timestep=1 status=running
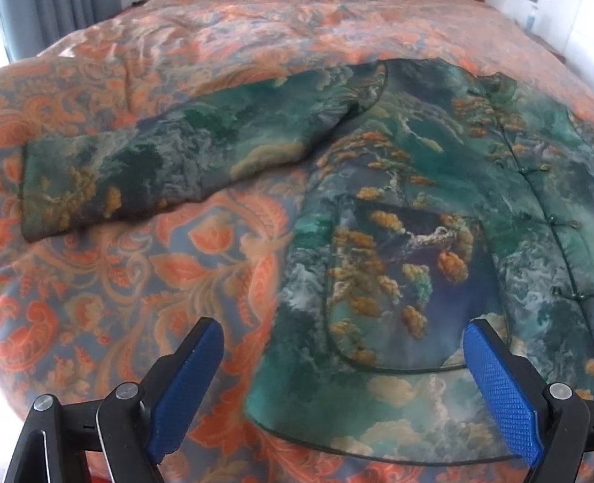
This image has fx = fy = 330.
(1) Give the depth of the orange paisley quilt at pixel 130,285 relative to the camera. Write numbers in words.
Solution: twenty-six centimetres
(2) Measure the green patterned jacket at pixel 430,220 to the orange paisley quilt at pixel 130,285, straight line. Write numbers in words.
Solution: twenty-seven centimetres
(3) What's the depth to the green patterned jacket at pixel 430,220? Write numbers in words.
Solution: twenty-seven centimetres
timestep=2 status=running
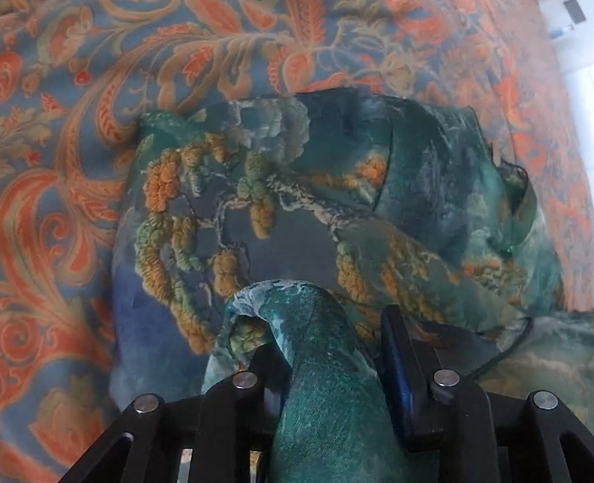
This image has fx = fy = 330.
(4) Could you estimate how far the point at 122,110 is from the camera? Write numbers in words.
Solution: fourteen centimetres
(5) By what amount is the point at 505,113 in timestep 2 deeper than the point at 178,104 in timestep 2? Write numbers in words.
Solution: twenty centimetres
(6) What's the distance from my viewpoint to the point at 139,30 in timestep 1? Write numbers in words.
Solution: sixty-eight centimetres
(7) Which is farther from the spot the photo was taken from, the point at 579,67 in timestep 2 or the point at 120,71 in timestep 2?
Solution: the point at 579,67 in timestep 2
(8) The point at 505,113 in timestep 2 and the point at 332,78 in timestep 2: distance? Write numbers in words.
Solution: thirty centimetres
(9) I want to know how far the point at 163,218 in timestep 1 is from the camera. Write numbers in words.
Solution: thirty-one centimetres
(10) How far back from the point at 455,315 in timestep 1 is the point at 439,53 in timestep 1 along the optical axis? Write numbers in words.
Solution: thirty-six centimetres
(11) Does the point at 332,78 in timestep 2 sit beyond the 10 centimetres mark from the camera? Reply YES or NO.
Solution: YES
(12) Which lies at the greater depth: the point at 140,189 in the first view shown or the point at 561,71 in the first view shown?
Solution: the point at 561,71 in the first view shown
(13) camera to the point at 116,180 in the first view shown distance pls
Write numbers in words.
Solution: thirty-one centimetres
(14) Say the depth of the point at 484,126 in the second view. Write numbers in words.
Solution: thirty-three centimetres
